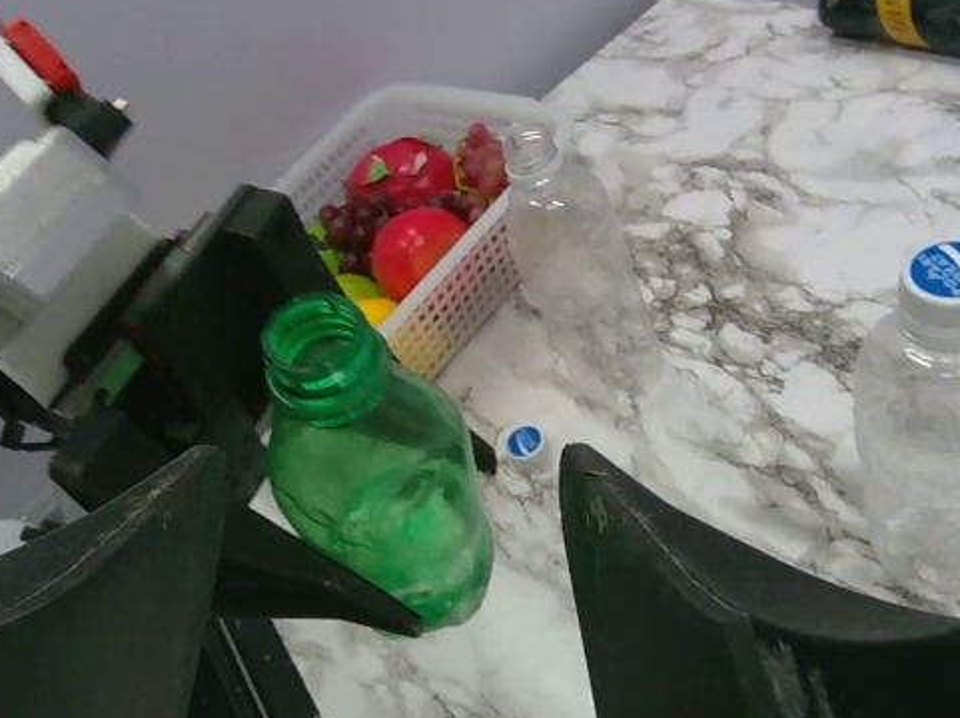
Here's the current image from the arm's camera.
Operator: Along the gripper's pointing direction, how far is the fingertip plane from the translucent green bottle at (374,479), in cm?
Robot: 2.9 centimeters or so.
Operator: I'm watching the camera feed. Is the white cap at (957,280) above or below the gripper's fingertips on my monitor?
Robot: The white cap at (957,280) appears above the gripper's fingertips in the camera image.
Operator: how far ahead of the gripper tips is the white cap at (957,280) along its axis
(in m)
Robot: Looks like 0.098 meters.
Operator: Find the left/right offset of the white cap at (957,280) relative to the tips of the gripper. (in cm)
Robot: Close to 17.9 centimeters right.
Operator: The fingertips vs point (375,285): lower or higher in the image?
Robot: The fingertips are lower in the image.
